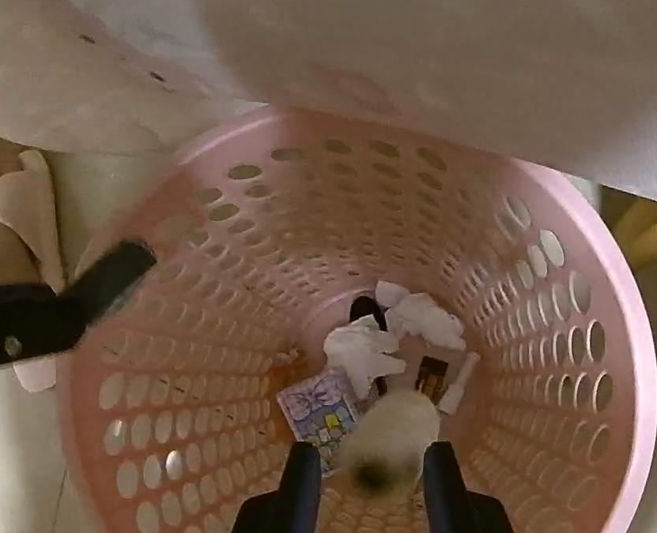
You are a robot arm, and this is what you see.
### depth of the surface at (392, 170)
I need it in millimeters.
222mm.

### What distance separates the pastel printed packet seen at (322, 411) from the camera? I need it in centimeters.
35.6cm from the camera.

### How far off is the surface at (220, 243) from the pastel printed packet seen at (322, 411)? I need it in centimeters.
I get 17.1cm.

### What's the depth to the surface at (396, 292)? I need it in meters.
Depth: 0.373m.

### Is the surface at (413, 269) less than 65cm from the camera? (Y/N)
Y

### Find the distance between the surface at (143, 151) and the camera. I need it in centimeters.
About 30.2cm from the camera.

